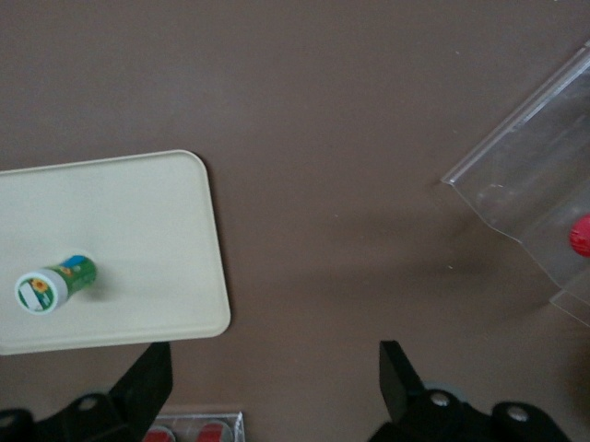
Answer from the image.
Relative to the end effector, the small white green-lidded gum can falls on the left.
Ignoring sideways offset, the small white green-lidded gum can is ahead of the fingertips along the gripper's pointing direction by 26.6 cm.
